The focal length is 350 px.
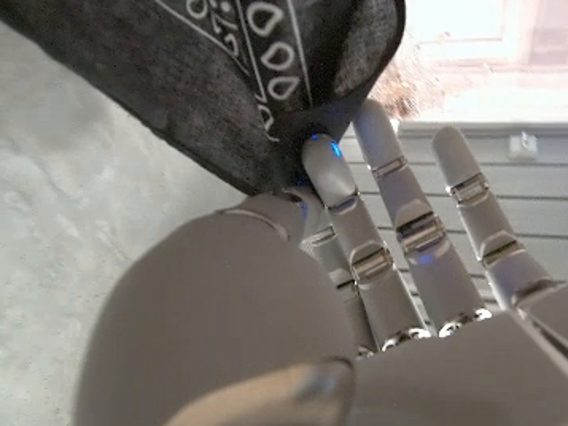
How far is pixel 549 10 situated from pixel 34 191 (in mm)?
1149

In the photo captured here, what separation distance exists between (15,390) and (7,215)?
382mm

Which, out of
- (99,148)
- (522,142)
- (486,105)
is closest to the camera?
(486,105)

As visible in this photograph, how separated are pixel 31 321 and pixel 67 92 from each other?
0.546 meters

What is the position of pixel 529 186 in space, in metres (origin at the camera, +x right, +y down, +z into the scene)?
(1.053, -0.112, 1.358)

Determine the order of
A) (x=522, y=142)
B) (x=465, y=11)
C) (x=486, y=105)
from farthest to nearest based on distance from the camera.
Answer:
(x=522, y=142)
(x=486, y=105)
(x=465, y=11)

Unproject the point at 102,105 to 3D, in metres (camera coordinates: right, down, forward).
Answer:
(-0.500, -0.276, 1.196)

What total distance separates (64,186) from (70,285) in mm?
243

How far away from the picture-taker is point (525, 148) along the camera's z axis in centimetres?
150.1

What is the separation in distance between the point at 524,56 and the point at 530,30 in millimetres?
42

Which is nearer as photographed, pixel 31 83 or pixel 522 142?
pixel 31 83

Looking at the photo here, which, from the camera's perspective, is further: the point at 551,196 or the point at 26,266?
the point at 551,196

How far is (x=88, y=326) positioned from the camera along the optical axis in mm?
1132

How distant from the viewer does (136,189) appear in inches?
50.70

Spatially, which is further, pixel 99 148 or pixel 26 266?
pixel 99 148

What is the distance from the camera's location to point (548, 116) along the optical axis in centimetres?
60.8

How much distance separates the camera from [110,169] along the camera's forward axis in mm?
1210

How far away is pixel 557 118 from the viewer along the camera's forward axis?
1.978ft

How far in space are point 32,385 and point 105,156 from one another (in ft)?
1.930

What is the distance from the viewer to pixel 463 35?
0.576m

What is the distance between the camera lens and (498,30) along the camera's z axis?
544 millimetres

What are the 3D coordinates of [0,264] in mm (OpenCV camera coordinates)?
(-623, 116, 958)

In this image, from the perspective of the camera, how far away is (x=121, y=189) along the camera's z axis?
48.99 inches
